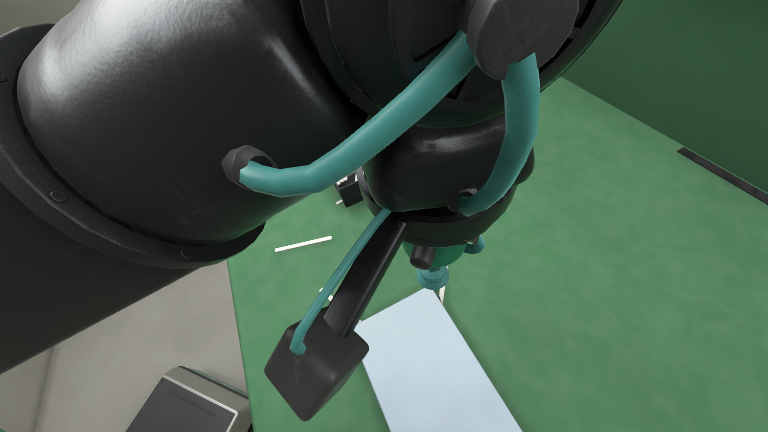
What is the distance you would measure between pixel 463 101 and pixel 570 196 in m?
0.936

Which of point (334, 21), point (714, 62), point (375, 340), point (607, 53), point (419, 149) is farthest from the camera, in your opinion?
point (607, 53)

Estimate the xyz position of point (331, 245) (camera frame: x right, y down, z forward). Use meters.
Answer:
(-0.152, 0.086, 0.849)

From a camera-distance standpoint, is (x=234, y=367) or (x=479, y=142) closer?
(x=479, y=142)

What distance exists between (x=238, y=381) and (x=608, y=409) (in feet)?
4.810

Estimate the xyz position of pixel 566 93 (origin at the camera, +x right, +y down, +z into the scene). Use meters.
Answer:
(0.689, -0.462, 1.104)

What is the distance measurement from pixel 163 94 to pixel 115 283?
8.8cm

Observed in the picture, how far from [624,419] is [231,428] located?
3.981ft

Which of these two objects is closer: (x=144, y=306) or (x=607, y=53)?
(x=607, y=53)

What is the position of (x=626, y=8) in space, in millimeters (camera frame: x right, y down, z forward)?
(977, -836, 1178)

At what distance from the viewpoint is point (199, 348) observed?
1514mm

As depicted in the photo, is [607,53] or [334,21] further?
[607,53]

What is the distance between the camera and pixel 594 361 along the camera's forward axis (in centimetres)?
60.4

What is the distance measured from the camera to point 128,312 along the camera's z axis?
1.687m

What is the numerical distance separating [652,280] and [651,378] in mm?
222

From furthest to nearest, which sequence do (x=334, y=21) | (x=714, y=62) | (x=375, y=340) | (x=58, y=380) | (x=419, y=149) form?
(x=58, y=380)
(x=714, y=62)
(x=375, y=340)
(x=419, y=149)
(x=334, y=21)

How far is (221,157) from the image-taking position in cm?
6.5

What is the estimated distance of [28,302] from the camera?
106mm

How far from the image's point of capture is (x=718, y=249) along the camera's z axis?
702 millimetres

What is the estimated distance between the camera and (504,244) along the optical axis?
0.781 meters

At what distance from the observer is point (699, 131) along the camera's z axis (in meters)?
1.133

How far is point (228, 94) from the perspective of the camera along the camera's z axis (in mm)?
56
